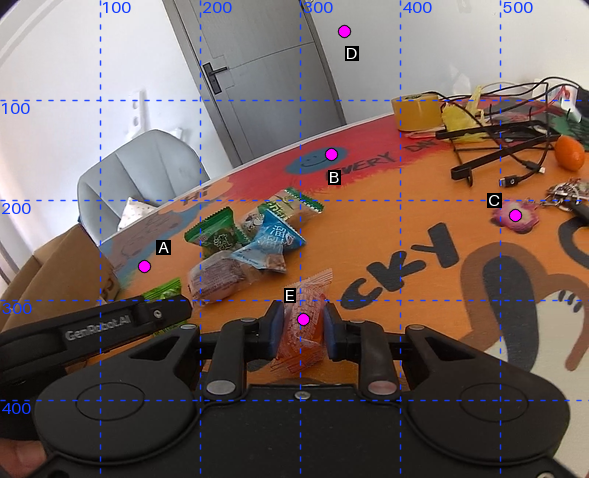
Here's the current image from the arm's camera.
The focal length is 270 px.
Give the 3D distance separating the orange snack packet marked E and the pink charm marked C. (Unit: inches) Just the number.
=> 7.5
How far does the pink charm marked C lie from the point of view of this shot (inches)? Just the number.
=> 6.9
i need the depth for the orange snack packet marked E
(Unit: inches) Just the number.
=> 4.8
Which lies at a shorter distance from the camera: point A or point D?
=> point A
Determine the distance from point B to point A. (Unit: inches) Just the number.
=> 12.1
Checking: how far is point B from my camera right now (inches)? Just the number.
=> 15.6
